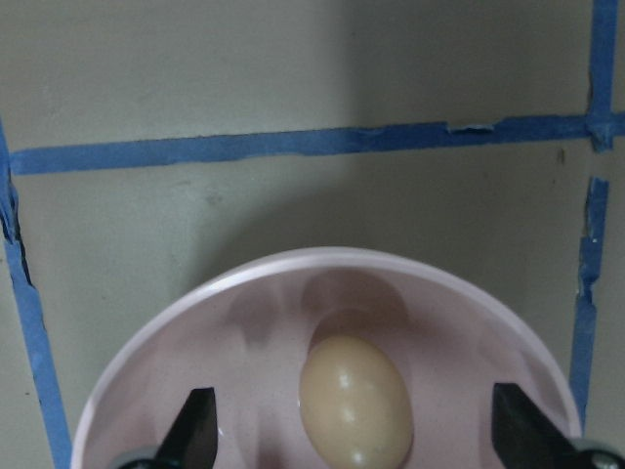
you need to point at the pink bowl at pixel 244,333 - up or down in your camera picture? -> Up.
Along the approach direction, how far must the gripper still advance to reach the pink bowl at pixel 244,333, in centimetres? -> 2.3cm.
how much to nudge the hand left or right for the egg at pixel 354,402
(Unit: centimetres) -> Right by 0.2cm.
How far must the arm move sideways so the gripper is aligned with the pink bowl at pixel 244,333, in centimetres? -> Left by 4.1cm.
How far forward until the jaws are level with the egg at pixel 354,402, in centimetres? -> 0.7cm.
